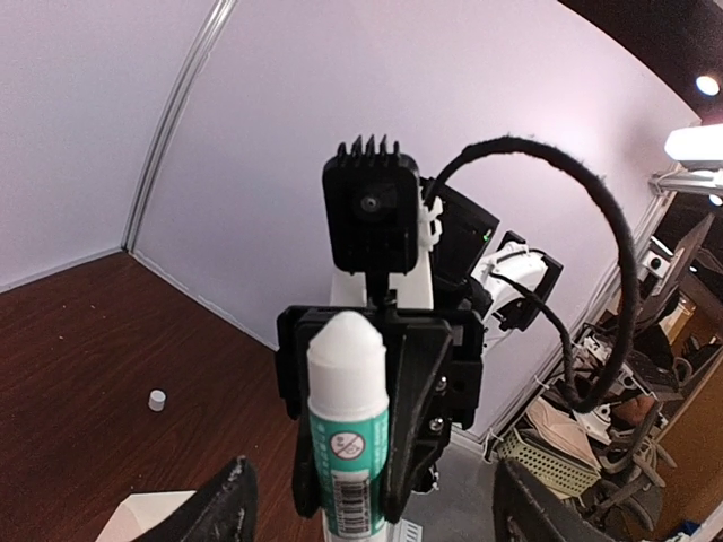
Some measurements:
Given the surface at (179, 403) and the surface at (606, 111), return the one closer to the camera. the surface at (179, 403)
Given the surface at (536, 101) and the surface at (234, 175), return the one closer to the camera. the surface at (536, 101)
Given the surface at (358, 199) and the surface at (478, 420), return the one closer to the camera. the surface at (358, 199)
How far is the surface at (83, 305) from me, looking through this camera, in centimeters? approximately 56.7 cm
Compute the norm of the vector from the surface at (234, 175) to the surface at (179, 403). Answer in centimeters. approximately 48.5 cm
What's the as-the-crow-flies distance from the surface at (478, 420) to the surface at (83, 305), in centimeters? approximately 87.3 cm
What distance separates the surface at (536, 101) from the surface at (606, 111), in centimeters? approximately 15.2 cm
